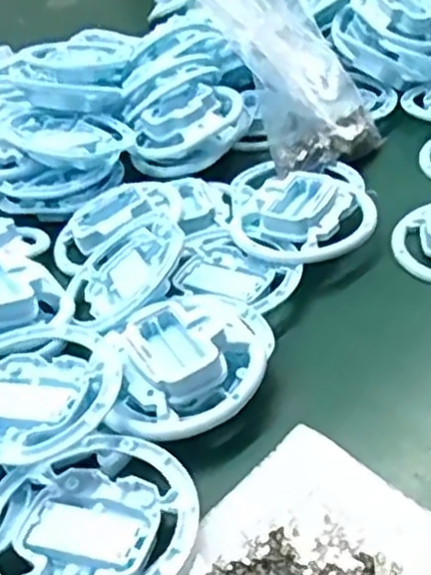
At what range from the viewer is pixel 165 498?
1.231ft

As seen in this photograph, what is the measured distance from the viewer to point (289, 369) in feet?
1.531

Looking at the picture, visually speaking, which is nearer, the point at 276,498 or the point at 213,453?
the point at 276,498

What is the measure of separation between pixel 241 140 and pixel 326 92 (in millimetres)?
94

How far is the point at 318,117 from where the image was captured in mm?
628

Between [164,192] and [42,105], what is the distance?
0.146m

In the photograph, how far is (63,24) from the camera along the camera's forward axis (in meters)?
1.104

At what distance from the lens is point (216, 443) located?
1.416ft

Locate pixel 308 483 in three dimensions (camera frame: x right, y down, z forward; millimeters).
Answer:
(48, 100, 375)

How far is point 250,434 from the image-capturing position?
0.432 metres

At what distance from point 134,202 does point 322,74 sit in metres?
0.210

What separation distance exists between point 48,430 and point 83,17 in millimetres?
835

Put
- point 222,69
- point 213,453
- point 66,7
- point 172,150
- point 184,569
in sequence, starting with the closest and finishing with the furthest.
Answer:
1. point 184,569
2. point 213,453
3. point 172,150
4. point 222,69
5. point 66,7

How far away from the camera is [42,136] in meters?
0.644

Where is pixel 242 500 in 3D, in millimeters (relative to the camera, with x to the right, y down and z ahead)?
(14, 108, 373)

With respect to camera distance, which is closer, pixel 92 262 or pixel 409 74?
pixel 92 262

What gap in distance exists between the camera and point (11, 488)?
0.388 meters

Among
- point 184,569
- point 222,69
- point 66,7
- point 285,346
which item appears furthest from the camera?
point 66,7

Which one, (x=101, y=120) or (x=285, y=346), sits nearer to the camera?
(x=285, y=346)

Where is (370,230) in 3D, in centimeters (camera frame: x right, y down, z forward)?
(11.0, -4.1, 52.8)

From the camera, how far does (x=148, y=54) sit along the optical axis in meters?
0.751

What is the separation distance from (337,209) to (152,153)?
0.636 feet

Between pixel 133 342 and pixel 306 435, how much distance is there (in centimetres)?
11.4
